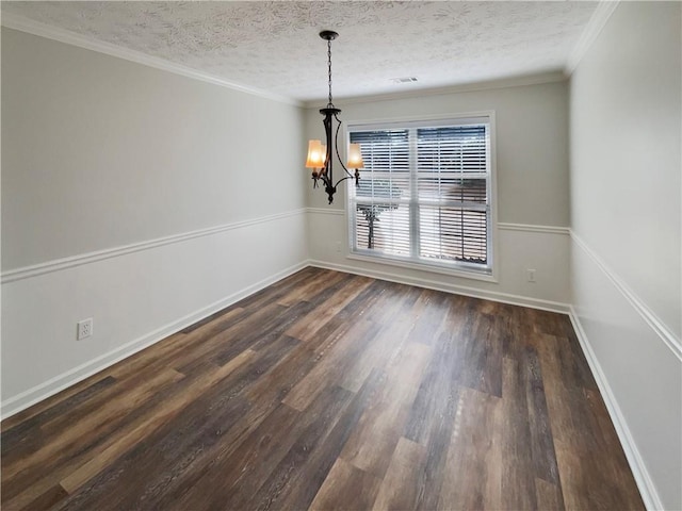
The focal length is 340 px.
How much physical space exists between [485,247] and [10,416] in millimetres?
4382

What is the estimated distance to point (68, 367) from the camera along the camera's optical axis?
250 cm

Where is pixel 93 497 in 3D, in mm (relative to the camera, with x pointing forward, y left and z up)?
(1628, 1174, -1149)

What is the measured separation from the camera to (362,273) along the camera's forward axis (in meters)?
4.92

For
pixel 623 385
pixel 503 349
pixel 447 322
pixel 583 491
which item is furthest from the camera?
pixel 447 322

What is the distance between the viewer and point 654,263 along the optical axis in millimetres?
1439

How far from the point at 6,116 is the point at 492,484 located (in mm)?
3399

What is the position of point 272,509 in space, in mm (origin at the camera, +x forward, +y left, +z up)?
(1555, 311, -1150)

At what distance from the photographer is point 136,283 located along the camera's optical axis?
2.93 metres

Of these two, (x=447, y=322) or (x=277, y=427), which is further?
(x=447, y=322)

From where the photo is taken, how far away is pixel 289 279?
187 inches

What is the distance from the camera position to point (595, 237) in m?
2.46

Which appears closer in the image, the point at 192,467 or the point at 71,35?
the point at 192,467

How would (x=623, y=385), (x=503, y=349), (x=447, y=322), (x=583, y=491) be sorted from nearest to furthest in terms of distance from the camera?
(x=583, y=491) < (x=623, y=385) < (x=503, y=349) < (x=447, y=322)

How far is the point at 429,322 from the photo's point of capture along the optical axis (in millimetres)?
3443

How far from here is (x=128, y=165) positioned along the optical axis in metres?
2.78

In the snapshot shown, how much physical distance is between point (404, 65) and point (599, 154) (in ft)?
5.77

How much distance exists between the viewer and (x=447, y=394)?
2332mm

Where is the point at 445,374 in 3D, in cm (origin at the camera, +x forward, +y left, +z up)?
(256, -78, -89)

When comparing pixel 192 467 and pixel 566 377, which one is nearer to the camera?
pixel 192 467

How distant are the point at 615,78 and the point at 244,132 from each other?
3.34m

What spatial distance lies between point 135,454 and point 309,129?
169 inches

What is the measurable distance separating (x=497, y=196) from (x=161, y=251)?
11.4 feet
